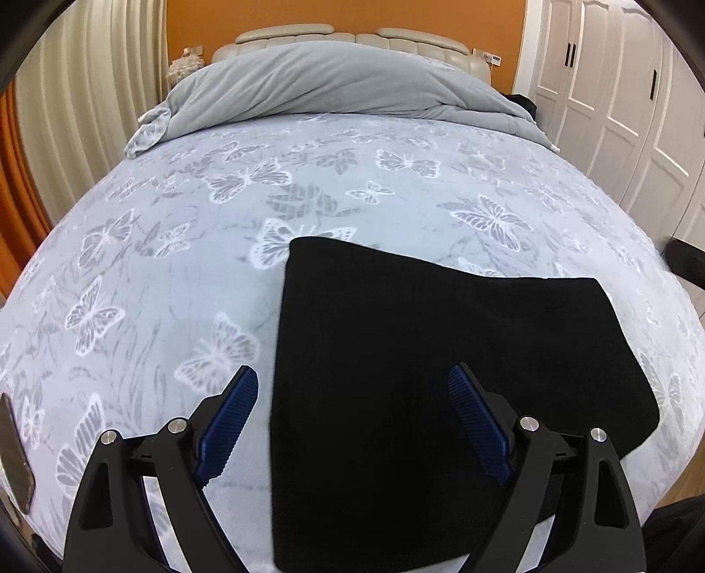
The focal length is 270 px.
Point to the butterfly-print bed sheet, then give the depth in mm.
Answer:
(176, 265), 259 mm

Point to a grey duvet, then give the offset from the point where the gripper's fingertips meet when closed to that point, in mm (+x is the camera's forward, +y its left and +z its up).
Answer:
(344, 84), offset (528, 30, 691)

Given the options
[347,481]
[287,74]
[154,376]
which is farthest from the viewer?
[287,74]

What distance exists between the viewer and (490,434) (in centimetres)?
6.9

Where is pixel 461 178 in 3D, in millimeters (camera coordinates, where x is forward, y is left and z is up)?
(443, -198, 218)

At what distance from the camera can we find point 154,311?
216 mm

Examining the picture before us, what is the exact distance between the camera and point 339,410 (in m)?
0.13

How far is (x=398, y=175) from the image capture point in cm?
42.1

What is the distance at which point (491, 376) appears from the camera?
14.6 centimetres

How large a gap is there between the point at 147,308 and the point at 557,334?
14.45 inches

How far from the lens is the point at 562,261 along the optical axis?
30.5 cm

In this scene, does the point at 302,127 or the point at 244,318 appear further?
the point at 302,127

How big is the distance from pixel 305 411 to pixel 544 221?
18.64 inches

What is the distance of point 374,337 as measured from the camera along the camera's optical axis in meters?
0.16

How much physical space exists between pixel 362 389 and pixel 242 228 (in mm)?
254

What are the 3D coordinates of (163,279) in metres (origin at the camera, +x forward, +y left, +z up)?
(0.243, 0.207, 0.018)

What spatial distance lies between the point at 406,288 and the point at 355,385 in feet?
0.24

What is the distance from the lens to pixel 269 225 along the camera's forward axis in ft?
1.02

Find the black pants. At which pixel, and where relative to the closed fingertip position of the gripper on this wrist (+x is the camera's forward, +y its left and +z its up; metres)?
(441, 375), offset (0.013, -0.049, -0.009)

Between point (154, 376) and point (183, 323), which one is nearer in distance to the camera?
point (154, 376)
